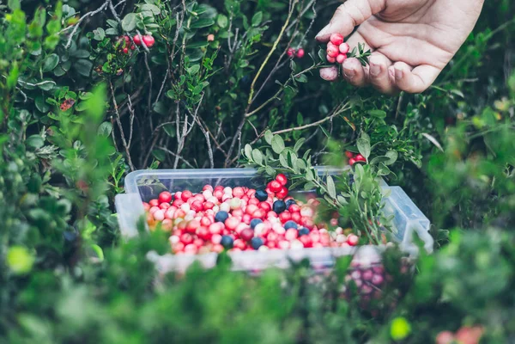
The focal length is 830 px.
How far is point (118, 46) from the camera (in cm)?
75.8
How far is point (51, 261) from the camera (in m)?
0.597
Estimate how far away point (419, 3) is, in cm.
82.6
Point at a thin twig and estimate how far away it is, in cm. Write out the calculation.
Pixel: (121, 128)
Edge pixels: (109, 80), (132, 170)
Size in pixels = sqrt((132 - 109)^2 + (170 - 80)^2) = 93 px
Real size ≈ 8.9 cm
Depth = focal length * real size / size in pixels = 830 * 8.9 / 93 = 79.4 cm
